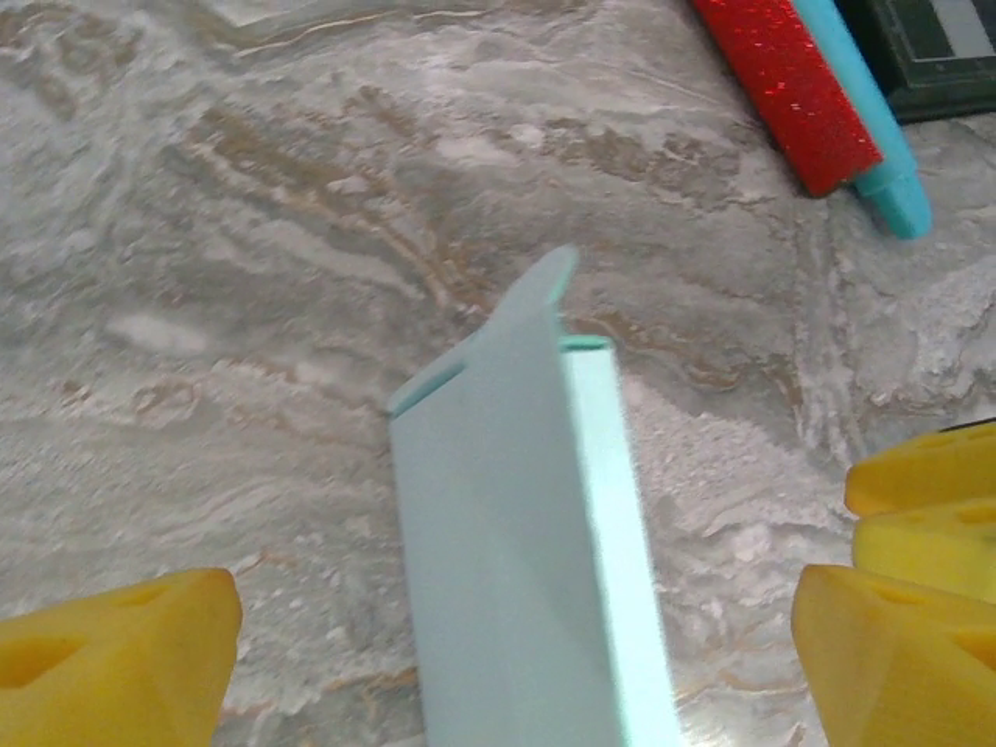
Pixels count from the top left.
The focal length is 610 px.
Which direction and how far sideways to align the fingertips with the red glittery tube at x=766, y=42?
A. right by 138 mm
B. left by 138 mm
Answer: A.
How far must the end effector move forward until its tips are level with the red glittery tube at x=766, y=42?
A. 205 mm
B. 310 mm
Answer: B.
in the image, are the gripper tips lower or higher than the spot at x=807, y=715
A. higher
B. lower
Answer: A.
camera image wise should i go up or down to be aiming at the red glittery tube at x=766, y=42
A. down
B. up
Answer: B.
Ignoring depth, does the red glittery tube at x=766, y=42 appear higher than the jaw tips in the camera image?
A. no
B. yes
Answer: B.
